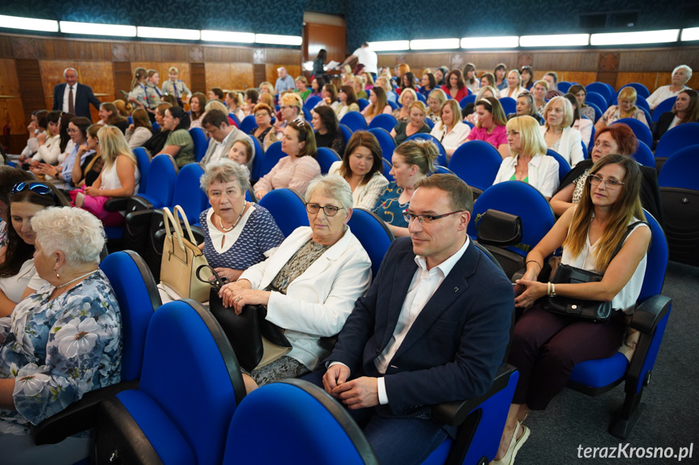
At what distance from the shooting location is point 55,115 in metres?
5.75

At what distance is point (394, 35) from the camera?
16312mm

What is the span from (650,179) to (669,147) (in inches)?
133

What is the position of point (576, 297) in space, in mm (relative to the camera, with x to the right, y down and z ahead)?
(1009, 288, 1999)

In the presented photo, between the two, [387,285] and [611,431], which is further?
[611,431]

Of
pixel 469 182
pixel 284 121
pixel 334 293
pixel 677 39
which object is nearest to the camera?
pixel 334 293

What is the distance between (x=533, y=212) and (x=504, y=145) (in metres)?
2.26

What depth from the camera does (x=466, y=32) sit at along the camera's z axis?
14203 mm

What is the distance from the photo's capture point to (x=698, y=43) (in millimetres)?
10094

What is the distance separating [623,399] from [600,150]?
59.5 inches

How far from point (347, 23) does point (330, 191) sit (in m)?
17.6

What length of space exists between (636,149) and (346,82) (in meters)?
7.98

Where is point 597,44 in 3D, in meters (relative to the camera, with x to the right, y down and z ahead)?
(6.45, -4.89, 11.69)

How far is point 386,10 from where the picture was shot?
53.4 ft

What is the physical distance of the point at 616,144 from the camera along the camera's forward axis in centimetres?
285

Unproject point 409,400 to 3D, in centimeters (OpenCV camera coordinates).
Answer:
(19, 53, 141)

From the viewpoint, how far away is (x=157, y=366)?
134 cm

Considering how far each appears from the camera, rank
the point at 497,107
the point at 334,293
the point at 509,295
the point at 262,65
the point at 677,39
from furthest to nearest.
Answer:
1. the point at 262,65
2. the point at 677,39
3. the point at 497,107
4. the point at 334,293
5. the point at 509,295

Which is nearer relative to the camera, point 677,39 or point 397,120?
point 397,120

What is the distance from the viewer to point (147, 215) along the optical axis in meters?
3.50

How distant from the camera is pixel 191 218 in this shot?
351cm

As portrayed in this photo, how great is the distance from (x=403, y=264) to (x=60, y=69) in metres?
13.0

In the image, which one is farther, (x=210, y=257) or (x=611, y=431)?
(x=210, y=257)
